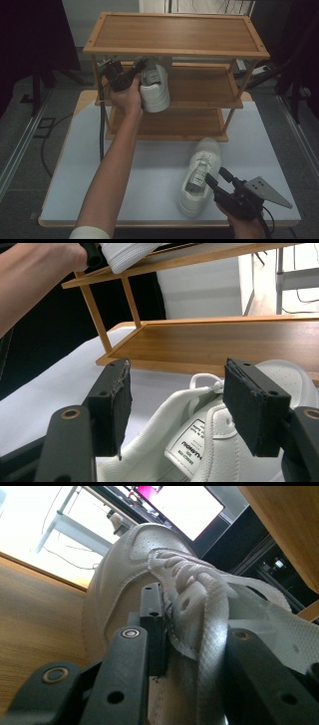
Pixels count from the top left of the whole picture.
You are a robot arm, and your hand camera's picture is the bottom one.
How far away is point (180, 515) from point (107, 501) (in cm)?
70.9

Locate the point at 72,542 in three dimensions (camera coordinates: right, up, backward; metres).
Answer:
(-0.878, 0.637, -2.171)

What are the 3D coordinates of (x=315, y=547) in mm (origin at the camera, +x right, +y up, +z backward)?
(140, 52, -192)

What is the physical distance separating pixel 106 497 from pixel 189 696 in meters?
0.985

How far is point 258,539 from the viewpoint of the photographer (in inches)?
51.17

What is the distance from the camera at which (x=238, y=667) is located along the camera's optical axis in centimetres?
6.5

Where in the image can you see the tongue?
(307,643)

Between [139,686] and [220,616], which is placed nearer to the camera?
[139,686]

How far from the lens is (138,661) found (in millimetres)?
65

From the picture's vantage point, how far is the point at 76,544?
2196 millimetres

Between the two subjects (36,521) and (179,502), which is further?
(36,521)

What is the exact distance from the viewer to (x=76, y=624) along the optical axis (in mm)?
182

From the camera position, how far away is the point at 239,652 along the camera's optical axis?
0.070m

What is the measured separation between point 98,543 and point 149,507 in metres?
0.495

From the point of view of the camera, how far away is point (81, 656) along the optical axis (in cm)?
16.3

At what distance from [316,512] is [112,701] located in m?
0.168

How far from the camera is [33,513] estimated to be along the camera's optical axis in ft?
6.089

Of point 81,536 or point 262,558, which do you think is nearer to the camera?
point 262,558
